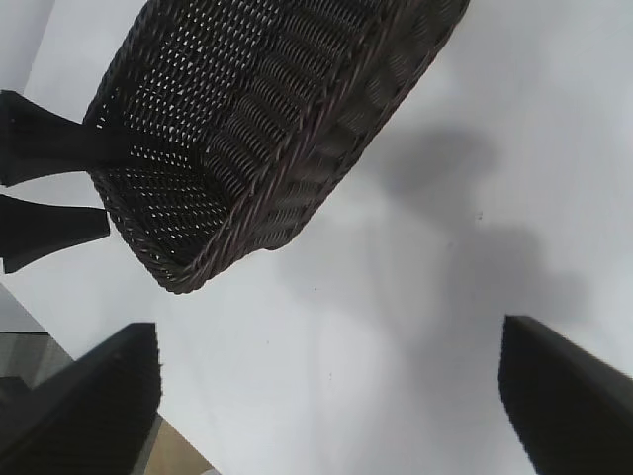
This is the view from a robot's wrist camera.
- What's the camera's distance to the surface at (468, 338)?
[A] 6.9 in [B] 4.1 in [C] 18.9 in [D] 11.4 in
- [D]
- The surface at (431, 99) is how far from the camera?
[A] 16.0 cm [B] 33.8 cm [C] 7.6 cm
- [B]
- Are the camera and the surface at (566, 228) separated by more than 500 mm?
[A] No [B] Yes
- [A]
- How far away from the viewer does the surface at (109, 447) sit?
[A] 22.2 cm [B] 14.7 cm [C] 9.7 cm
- [C]
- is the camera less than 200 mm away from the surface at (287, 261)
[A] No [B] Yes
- [A]
